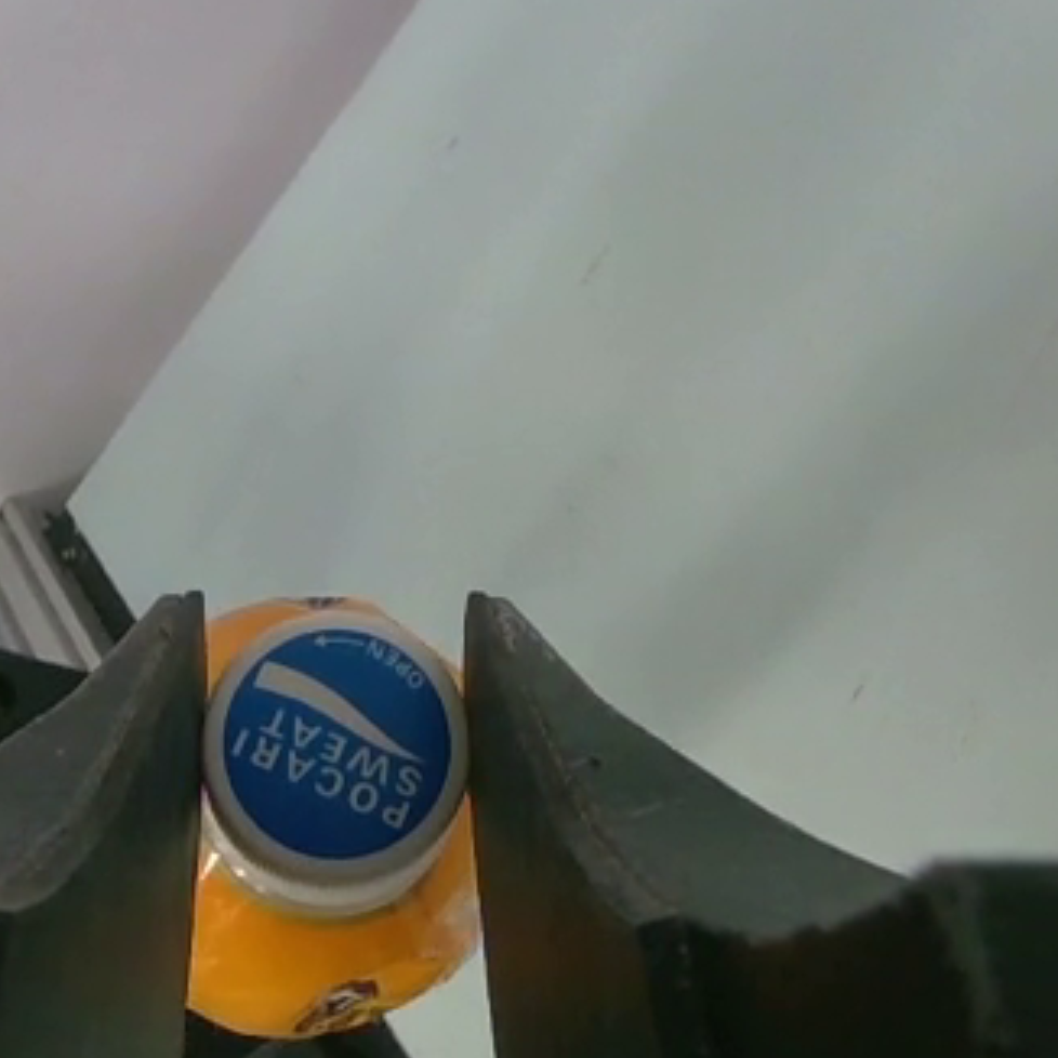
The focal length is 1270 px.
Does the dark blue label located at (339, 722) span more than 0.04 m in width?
No.
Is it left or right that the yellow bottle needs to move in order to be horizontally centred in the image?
right
